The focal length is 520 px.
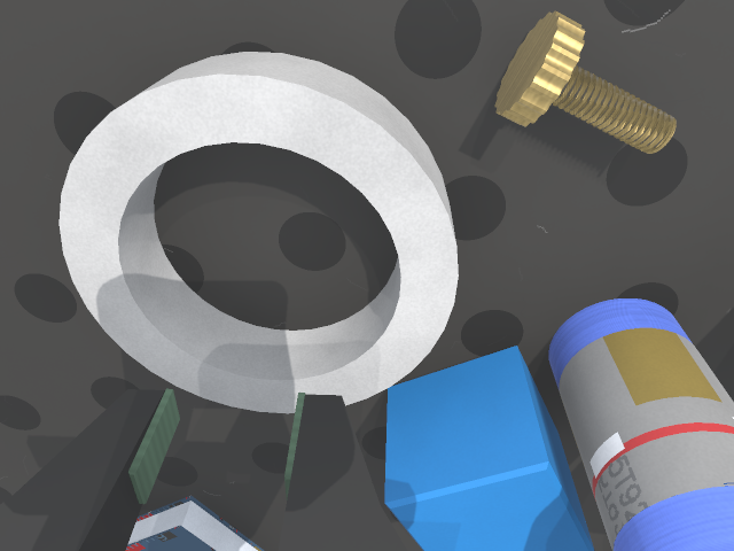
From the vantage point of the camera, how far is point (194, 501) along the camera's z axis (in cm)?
24.2

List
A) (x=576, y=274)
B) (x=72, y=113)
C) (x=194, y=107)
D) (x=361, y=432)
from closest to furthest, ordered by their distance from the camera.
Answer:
(x=194, y=107) < (x=72, y=113) < (x=576, y=274) < (x=361, y=432)

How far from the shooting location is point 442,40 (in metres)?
0.128

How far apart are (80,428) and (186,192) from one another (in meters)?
0.127

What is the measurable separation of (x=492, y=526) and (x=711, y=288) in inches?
3.93

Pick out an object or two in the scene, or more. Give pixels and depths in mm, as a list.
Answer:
- cube (479, 462): 151 mm
- bottle (648, 427): 129 mm
- bolt (583, 93): 118 mm

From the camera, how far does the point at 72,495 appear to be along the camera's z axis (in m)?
0.076

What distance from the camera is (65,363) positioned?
0.649 ft

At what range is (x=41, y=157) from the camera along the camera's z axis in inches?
5.97

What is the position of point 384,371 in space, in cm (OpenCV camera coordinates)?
(0.5, 2.9, 15.8)

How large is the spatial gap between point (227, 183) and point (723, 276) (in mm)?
153

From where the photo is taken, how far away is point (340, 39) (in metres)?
0.130

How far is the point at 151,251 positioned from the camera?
0.160 meters

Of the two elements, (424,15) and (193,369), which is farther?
(193,369)

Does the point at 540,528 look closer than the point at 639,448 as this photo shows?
No

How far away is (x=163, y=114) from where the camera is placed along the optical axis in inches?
4.64

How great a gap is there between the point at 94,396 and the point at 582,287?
0.186 m

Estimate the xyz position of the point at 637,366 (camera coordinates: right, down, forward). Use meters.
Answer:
(0.074, 0.025, 0.144)
